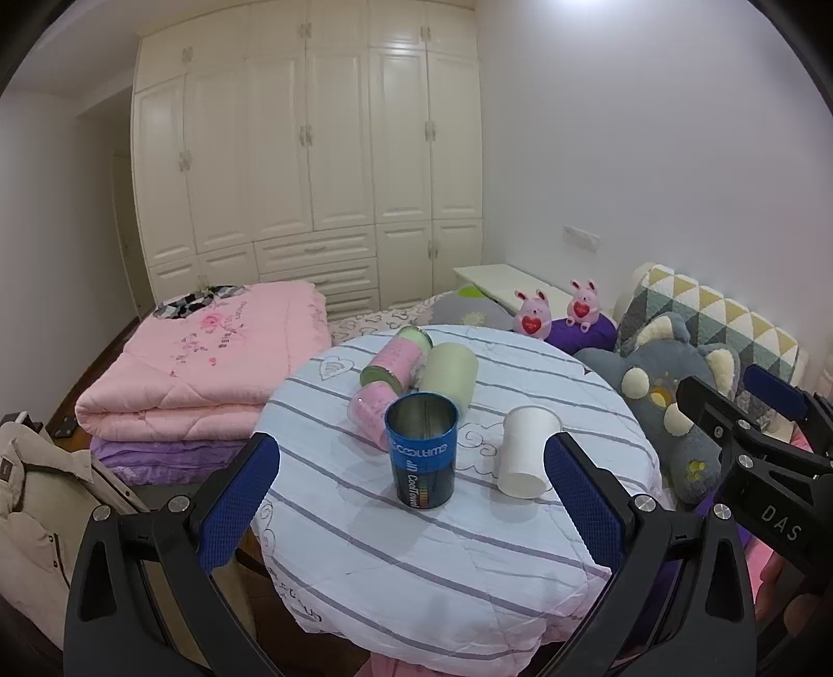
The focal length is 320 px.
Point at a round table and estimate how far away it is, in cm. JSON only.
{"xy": [469, 584], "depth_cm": 22.0}
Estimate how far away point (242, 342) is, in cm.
97.4
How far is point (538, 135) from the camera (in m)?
1.382
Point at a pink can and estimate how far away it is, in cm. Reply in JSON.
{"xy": [396, 358], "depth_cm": 45.3}
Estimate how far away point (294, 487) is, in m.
0.323
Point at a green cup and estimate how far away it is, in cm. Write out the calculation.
Position in the image: (449, 371)
Edges: (420, 369), (475, 387)
Apparent span = sqrt((475 - 420)^2 + (387 - 369)^2) = 58 px
Real span: about 7.8 cm
Depth = focal length * real span / apparent span = 320 * 7.8 / 58 = 43.0 cm
